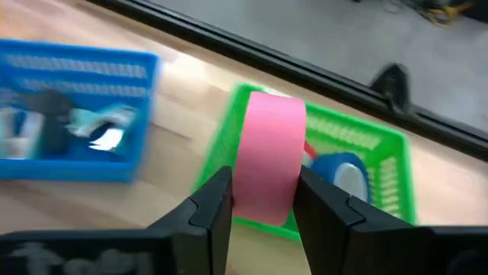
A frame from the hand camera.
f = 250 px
Question: Please work out how wide the pink tape roll at [266, 153] is. In millimetres, please. Format: JSON
Answer: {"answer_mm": 24}

Question: If you measured the pink tape roll at [266, 153] with a tape, what would you get along its longest side in millimetres? Format: JSON
Answer: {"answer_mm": 53}

Question: Which lies at a shorter distance from the camera: the green basket at [389, 165] or the pink tape roll at [266, 153]? Format: JSON
Answer: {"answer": "pink tape roll"}

Question: Measure how far the pink tape roll at [266, 153] and the green basket at [389, 165] are from each other. In millimetres, please. Format: JSON
Answer: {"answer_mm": 181}

